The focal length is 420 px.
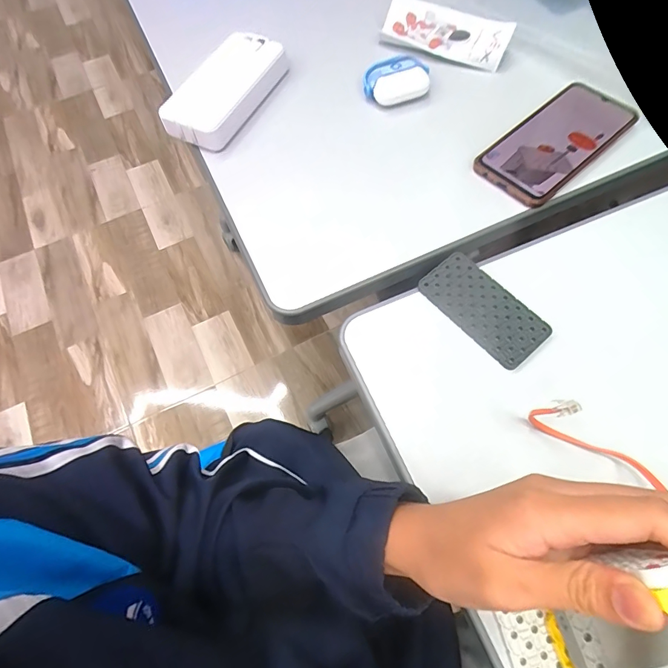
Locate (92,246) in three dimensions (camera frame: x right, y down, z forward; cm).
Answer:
(-66.2, -24.0, 116.0)

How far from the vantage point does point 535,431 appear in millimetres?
301

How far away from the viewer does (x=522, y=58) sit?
457mm

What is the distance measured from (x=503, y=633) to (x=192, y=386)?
84.9 centimetres

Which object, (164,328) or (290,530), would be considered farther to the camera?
(164,328)

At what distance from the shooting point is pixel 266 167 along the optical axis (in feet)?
1.509

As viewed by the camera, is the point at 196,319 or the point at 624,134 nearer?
the point at 624,134

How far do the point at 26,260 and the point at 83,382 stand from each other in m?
0.401

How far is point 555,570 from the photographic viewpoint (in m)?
0.173

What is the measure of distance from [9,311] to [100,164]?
0.511 m

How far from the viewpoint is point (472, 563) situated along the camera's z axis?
0.184m

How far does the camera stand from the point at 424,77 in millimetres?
431

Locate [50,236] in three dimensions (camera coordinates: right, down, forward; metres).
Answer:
(-0.797, -0.273, 1.188)

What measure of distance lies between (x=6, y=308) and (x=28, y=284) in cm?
7.5

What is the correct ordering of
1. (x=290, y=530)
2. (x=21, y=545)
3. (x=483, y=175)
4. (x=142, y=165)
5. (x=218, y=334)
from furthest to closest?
(x=142, y=165), (x=218, y=334), (x=483, y=175), (x=290, y=530), (x=21, y=545)

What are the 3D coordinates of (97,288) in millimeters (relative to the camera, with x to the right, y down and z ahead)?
(-616, -119, 1100)

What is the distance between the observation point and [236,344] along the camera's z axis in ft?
3.329

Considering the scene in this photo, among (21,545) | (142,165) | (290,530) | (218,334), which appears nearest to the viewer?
(21,545)

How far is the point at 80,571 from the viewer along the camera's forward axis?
224mm

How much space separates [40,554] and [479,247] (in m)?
0.380

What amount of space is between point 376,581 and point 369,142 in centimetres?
42.1

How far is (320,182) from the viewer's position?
0.494 metres
